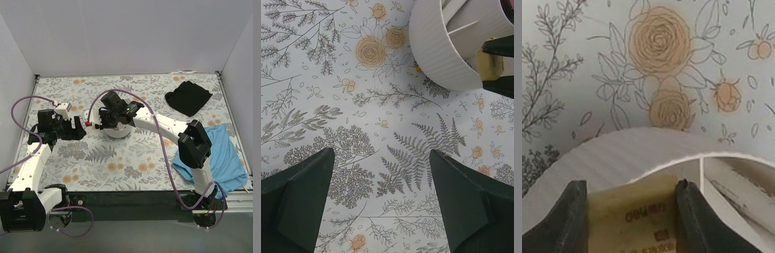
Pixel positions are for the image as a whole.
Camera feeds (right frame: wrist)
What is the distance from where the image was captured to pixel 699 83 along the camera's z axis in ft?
0.957

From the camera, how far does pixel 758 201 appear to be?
0.749 ft

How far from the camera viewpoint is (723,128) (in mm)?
304

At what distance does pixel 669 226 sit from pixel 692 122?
155 mm

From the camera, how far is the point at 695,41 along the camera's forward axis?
0.286m

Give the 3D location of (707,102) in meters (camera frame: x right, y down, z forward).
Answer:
(0.035, -0.014, 0.295)

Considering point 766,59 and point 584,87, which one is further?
point 766,59

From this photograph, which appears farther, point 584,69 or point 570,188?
point 584,69

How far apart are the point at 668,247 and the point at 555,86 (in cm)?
13.6

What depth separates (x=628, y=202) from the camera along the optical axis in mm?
144

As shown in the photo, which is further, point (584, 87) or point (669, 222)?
point (584, 87)

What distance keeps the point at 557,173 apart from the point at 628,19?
97mm

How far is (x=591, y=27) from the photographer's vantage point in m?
0.260

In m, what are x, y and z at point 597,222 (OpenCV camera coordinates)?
(-0.015, 0.028, 0.144)

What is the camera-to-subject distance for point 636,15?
269mm

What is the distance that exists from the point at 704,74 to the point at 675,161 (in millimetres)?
122

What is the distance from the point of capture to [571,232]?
10.0 centimetres
